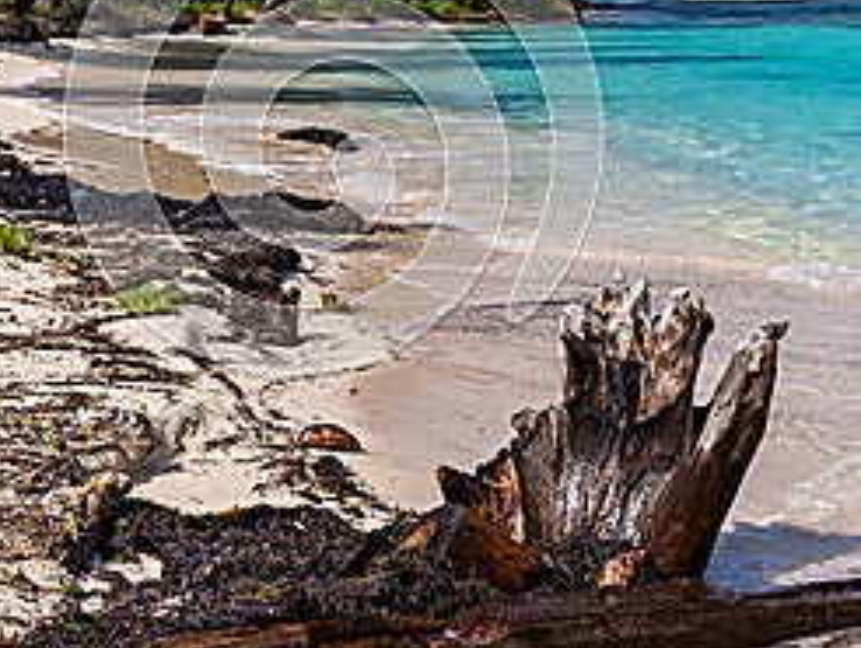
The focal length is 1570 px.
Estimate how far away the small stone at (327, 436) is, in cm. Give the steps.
Endpoints: (299, 435), (362, 443)
True size: about 24.7 cm
Size in pixels = sqrt((362 - 299)^2 + (443 - 435)^2) = 64 px
Depth = focal length * true size / size in pixels = 1570 * 24.7 / 64 = 605.9 cm
